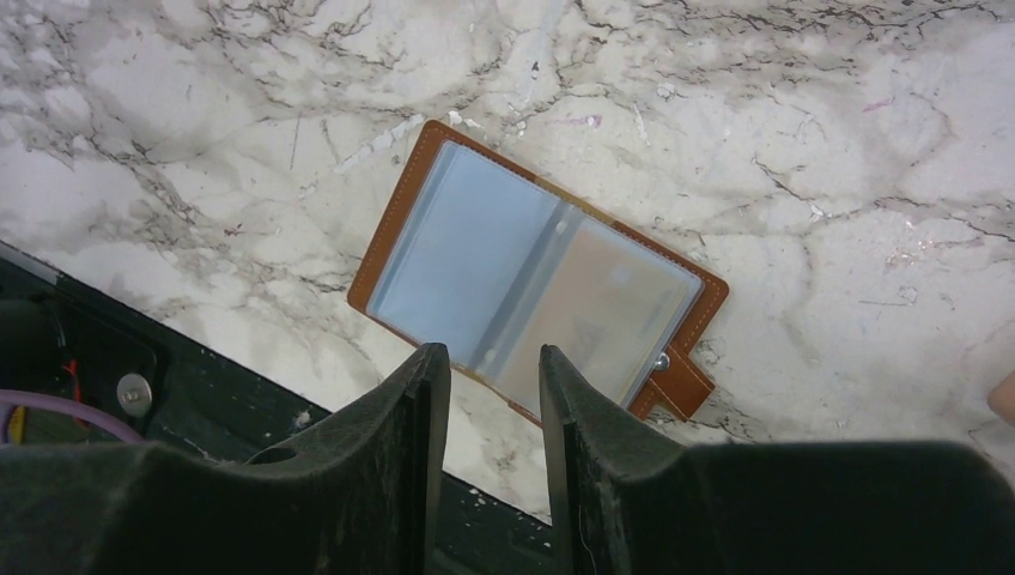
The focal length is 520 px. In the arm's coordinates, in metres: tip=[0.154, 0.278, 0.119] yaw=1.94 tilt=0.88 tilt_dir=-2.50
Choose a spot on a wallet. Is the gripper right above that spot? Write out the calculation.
Wallet: at (505, 270)
Spot straight below the gripper: (566, 323)
Error right in the image ≈ -0.028 m
Error up in the image ≈ 0.026 m
Image right, in the arm's axes = (cos(yaw), sin(yaw)) = (cos(1.94), sin(1.94)) = (-0.361, 0.933)
Image up, in the arm's axes = (-sin(yaw), cos(yaw)) = (-0.933, -0.361)
Move = error right × image right + error up × image up = -0.028 × (-0.361, 0.933) + 0.026 × (-0.933, -0.361) = (-0.014, -0.036) m
New position = tip + move = (0.154, 0.278) + (-0.014, -0.036) = (0.140, 0.242) m
Distance to move = √((-0.014)² + (-0.036)²) = 0.039 m
Lined up (within 0.02 m)? 0.039 ≥ 0.02, so no
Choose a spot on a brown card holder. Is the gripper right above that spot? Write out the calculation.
Brown card holder: at (678, 386)
Spot straight below the gripper: (566, 323)
Error right in the image ≈ 0.050 m
Error up in the image ≈ -0.026 m
Image right, in the arm's axes = (cos(yaw), sin(yaw)) = (cos(1.94), sin(1.94)) = (-0.361, 0.933)
Image up, in the arm's axes = (-sin(yaw), cos(yaw)) = (-0.933, -0.361)
Move = error right × image right + error up × image up = 0.050 × (-0.361, 0.933) + (-0.026) × (-0.933, -0.361) = (0.006, 0.056) m
New position = tip + move = (0.154, 0.278) + (0.006, 0.056) = (0.160, 0.334) m
Distance to move = √(0.006² + 0.056²) = 0.056 m
Lined up (within 0.02 m)? 0.056 ≥ 0.02, so no
